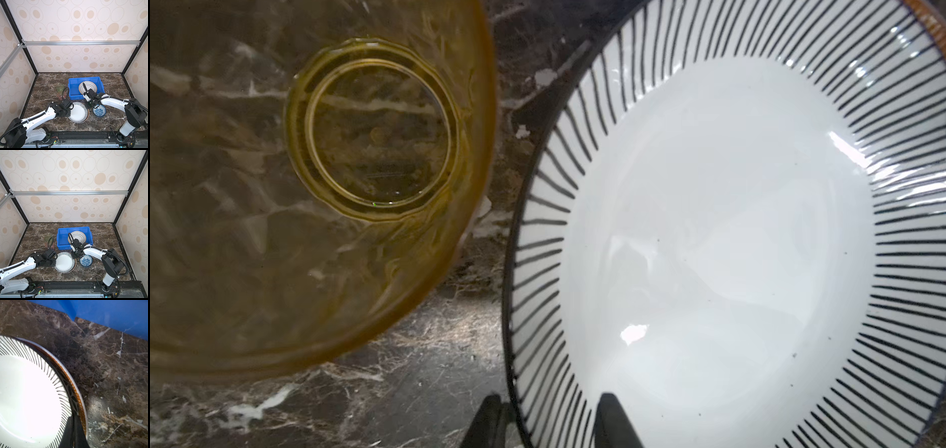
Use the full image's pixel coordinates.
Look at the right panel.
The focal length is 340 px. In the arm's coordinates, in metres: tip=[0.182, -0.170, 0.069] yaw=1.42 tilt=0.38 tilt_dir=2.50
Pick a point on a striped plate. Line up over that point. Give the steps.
Striped plate: pixel (724, 234)
Going straight down, the gripper lands at: (519, 321)
Offset right in the picture ≈ 0.084 m
Offset up in the picture ≈ 0.039 m
Picture right, in the arm's axes = (cos(yaw), sin(yaw)) = (cos(1.42), sin(1.42)) = (0.150, 0.989)
Picture up, in the arm's axes = (-sin(yaw), cos(yaw)) = (-0.989, 0.150)
Move = offset right × picture right + offset up × picture up = 0.084 × (0.150, 0.989) + 0.039 × (-0.989, 0.150) = (-0.026, 0.089) m
Goal = tip + move = (0.182, -0.170) + (-0.026, 0.089) = (0.156, -0.081) m
Length of the move = √((-0.026)² + 0.089²) = 0.093 m
Already lined up (within 0.02 m)? 0.093 ≥ 0.02, so no
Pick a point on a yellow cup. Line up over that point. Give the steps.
Yellow cup: pixel (373, 135)
Going straight down, the gripper lands at: (519, 321)
Offset right in the picture ≈ -0.056 m
Offset up in the picture ≈ 0.076 m
Picture right, in the arm's axes = (cos(yaw), sin(yaw)) = (cos(1.42), sin(1.42)) = (0.150, 0.989)
Picture up, in the arm's axes = (-sin(yaw), cos(yaw)) = (-0.989, 0.150)
Move = offset right × picture right + offset up × picture up = -0.056 × (0.150, 0.989) + 0.076 × (-0.989, 0.150) = (-0.084, -0.044) m
Goal = tip + move = (0.182, -0.170) + (-0.084, -0.044) = (0.098, -0.214) m
Length of the move = √((-0.084)² + (-0.044)²) = 0.095 m
Already lined up (within 0.02 m)? 0.095 ≥ 0.02, so no
